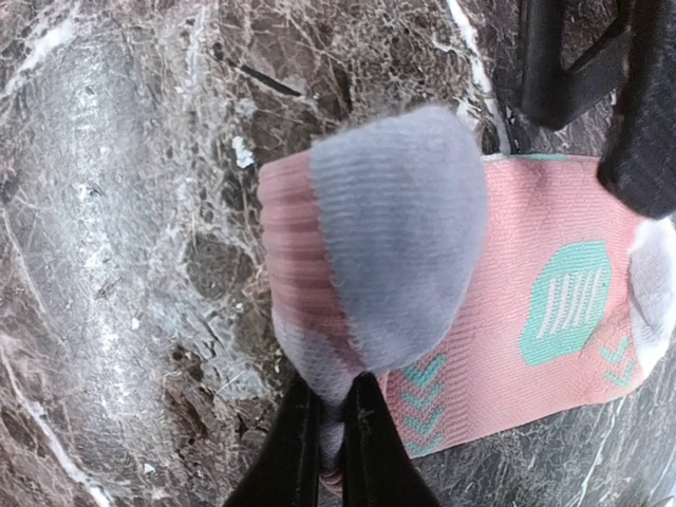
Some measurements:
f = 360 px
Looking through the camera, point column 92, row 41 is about 7.0 centimeters away.
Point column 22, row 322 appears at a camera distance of 7.3 centimeters.
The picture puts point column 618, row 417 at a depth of 16.1 centimeters.
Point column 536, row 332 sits 11.0 centimeters from the camera.
